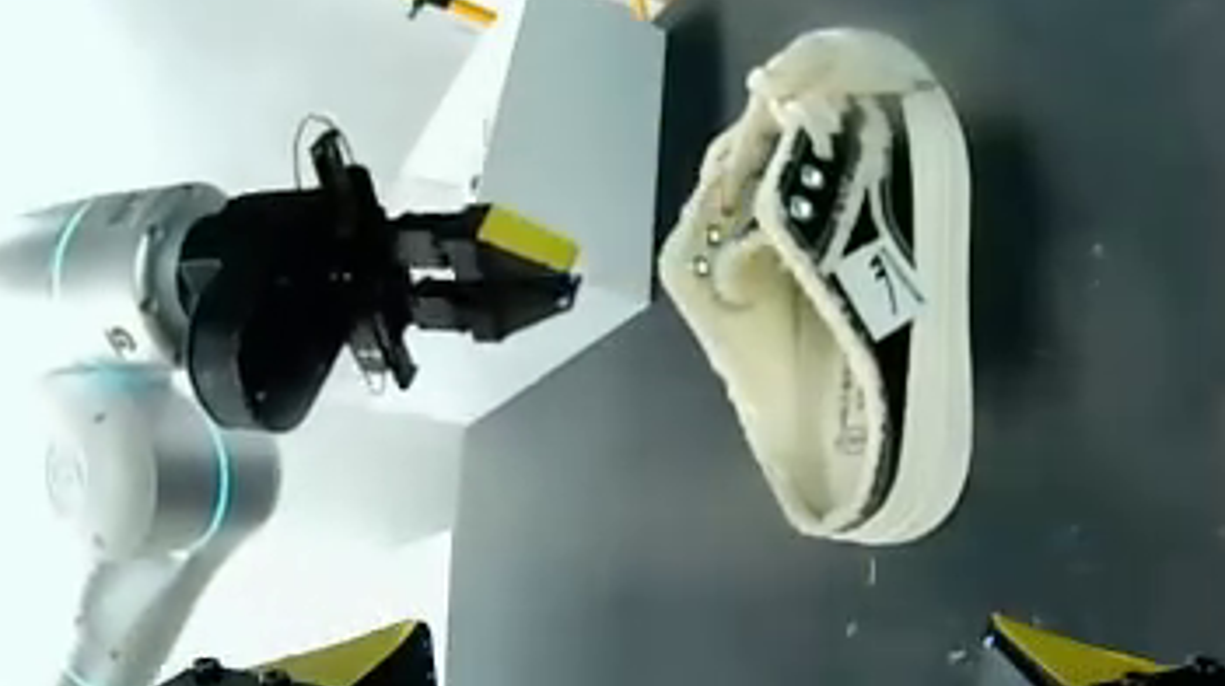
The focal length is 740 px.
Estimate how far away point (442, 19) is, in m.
1.771
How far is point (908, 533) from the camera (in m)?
0.287
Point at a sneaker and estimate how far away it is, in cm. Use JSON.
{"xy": [820, 246], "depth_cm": 27.4}
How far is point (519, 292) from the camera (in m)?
0.301
